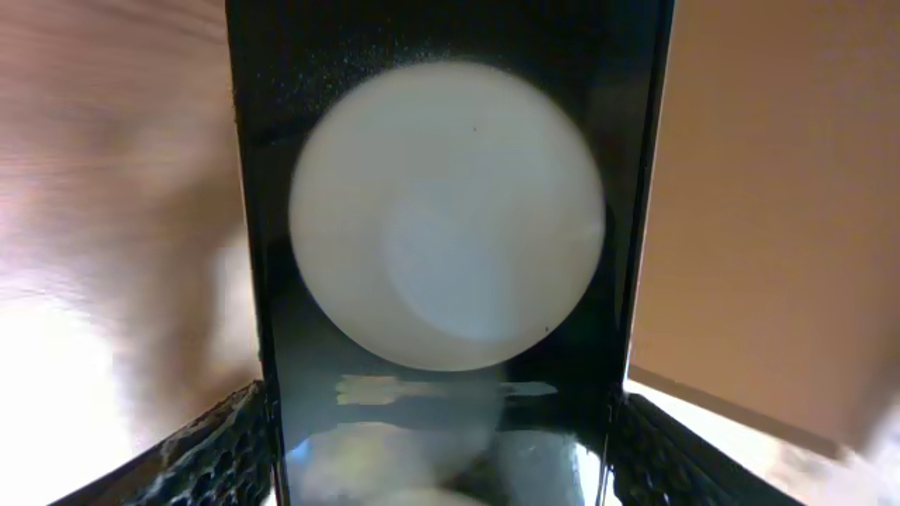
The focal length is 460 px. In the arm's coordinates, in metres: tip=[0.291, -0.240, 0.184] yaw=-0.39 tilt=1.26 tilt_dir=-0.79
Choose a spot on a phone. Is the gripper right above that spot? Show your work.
Phone: pixel (449, 224)
Going straight down, the gripper lands at: (447, 414)
Gap right in the image ~ 0.017 m
Gap up in the image ~ 0.037 m
Image right, in the arm's axes = (cos(yaw), sin(yaw)) = (cos(-0.39), sin(-0.39)) = (0.925, -0.380)
Image up, in the arm's axes = (-sin(yaw), cos(yaw)) = (0.380, 0.925)
Move = gap right * image right + gap up * image up = 0.017 * (0.925, -0.380) + 0.037 * (0.380, 0.925) = (0.030, 0.028) m
Goal = tip + move = (0.291, -0.240) + (0.030, 0.028) = (0.321, -0.212) m
Length of the move = sqrt(0.030**2 + 0.028**2) = 0.041 m
Lined up (within 0.02 m)? 0.041 >= 0.02, so no
